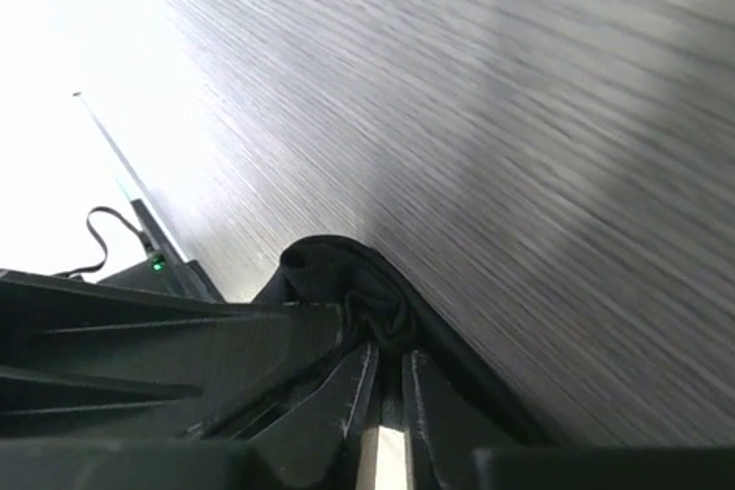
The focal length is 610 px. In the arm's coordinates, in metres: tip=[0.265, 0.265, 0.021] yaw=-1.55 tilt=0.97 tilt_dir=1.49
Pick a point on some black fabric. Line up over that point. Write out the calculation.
Black fabric: pixel (324, 267)
Going straight down, the gripper lands at: (419, 335)
Error right in the picture ≈ -0.021 m
Error up in the picture ≈ 0.013 m
Picture right, in the arm's axes = (cos(yaw), sin(yaw)) = (cos(-1.55), sin(-1.55)) = (0.021, -1.000)
Picture up, in the arm's axes = (-sin(yaw), cos(yaw)) = (1.000, 0.021)
Move = error right * picture right + error up * picture up = -0.021 * (0.021, -1.000) + 0.013 * (1.000, 0.021) = (0.013, 0.021) m
New position = tip + move = (0.265, 0.265) + (0.013, 0.021) = (0.278, 0.286) m
Length of the move = sqrt(0.013^2 + 0.021^2) = 0.025 m
Lined up before the move (within 0.02 m)? 0.025 >= 0.02, so no
